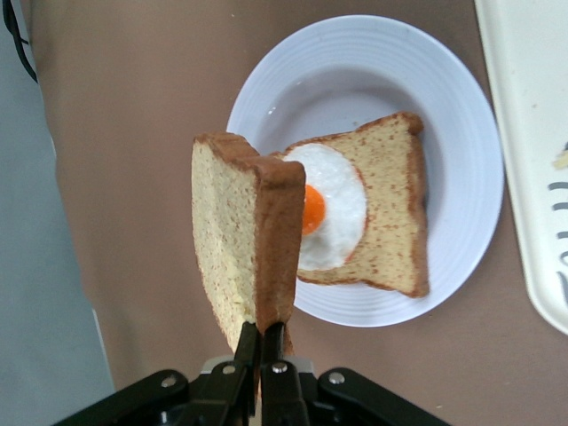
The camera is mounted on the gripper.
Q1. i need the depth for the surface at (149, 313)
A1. I'd estimate 0.513 m.

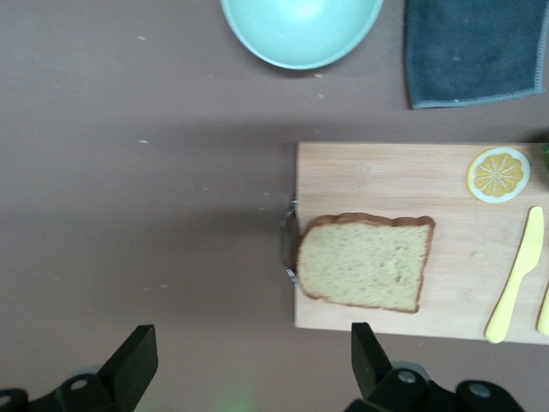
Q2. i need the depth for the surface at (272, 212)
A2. I'd estimate 0.392 m.

